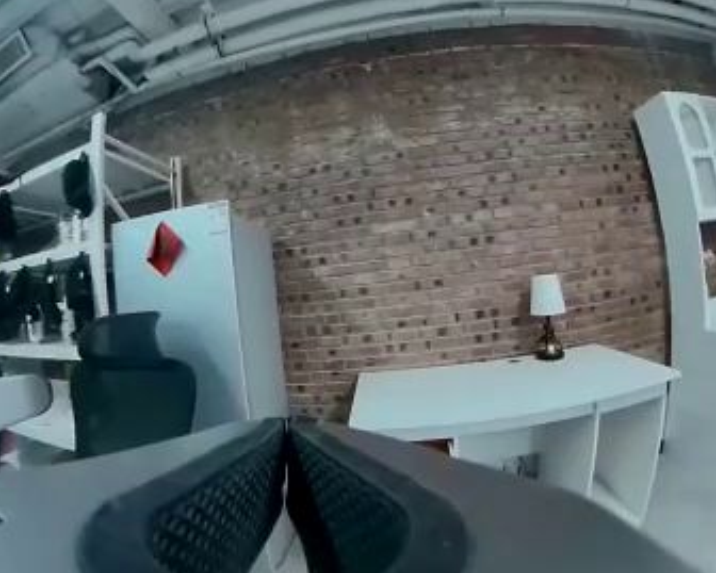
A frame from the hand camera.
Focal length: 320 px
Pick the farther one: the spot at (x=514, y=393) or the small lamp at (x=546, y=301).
small lamp
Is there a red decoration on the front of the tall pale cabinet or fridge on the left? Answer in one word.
Yes
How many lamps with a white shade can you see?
One lamp
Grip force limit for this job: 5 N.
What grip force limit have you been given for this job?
5 N
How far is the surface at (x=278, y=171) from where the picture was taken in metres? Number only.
1.57
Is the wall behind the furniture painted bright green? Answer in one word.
No
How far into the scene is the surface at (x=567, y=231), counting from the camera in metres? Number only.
1.55
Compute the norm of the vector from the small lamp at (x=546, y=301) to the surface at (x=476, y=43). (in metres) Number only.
1.42
